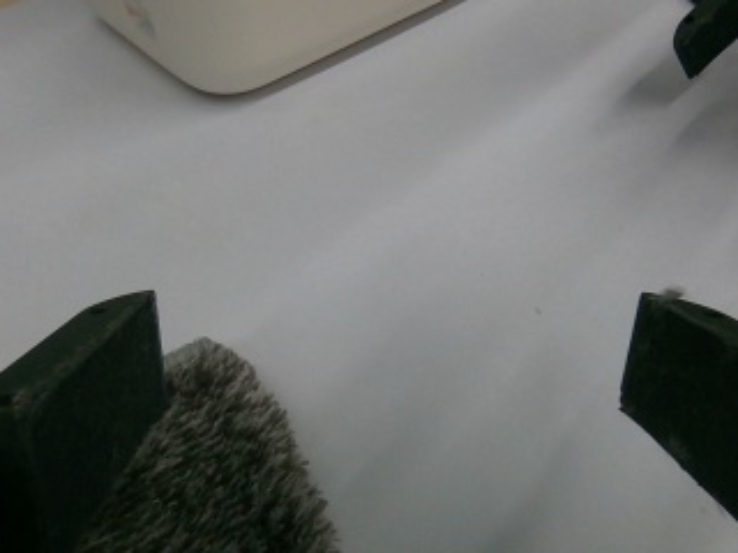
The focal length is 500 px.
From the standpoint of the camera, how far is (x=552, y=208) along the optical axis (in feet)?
0.64

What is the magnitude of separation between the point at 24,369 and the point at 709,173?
238mm

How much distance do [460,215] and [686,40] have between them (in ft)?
0.39

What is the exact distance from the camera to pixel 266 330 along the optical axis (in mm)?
164

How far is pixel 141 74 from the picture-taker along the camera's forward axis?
10.44 inches

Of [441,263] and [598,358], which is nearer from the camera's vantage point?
[598,358]

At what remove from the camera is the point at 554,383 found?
15.1 centimetres

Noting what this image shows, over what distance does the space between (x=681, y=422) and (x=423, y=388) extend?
7.6cm

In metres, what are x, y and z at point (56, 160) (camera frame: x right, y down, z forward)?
(-0.144, -0.053, 0.223)

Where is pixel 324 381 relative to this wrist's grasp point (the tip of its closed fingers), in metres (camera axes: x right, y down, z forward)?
(-0.019, 0.025, 0.039)

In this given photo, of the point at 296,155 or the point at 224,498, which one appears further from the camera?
the point at 296,155

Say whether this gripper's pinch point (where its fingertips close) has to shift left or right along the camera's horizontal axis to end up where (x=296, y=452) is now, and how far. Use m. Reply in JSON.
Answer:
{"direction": "left", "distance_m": 0.024}

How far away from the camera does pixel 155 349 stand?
0.09m

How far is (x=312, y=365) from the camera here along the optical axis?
0.16 meters

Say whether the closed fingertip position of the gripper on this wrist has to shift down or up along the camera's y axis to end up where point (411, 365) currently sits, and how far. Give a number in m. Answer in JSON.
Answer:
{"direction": "down", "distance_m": 0.020}

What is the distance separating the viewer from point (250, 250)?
18.6 centimetres

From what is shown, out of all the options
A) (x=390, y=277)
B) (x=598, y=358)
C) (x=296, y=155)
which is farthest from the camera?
(x=296, y=155)

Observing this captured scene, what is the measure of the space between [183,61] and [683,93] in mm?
235

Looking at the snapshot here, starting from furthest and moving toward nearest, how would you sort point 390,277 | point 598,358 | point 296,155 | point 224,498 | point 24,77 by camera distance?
1. point 24,77
2. point 296,155
3. point 390,277
4. point 598,358
5. point 224,498

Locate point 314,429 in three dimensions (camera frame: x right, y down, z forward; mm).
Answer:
(-16, 44, 143)

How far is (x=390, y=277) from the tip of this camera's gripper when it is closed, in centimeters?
6.4

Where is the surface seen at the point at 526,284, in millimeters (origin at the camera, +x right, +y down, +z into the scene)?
(54, 3, 174)

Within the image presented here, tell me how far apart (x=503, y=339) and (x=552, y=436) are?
32 mm

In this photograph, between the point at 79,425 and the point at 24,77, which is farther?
the point at 24,77

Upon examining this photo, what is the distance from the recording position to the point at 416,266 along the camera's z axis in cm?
18.0

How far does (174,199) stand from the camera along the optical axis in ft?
0.67

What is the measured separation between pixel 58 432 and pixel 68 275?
5.57 inches
